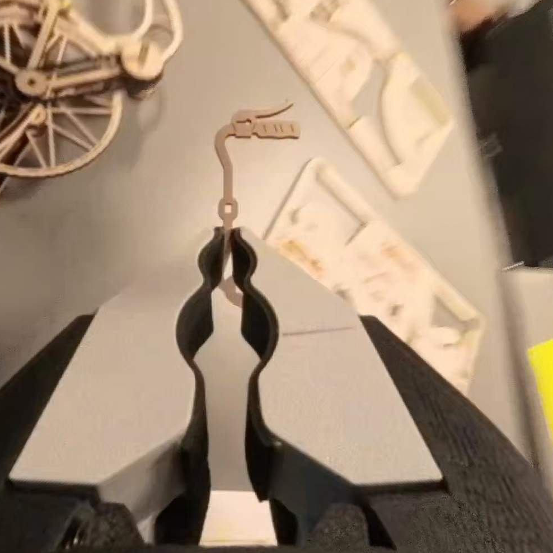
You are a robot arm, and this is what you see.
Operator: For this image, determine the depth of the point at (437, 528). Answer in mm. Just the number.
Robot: 62
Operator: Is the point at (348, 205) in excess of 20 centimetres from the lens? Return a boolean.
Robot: True
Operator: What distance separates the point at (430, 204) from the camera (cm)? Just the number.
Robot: 32.2
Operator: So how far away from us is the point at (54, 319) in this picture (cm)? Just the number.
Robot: 16.2
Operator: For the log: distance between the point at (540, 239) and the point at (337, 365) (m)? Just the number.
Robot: 0.403
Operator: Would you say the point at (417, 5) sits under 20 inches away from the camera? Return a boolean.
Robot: True
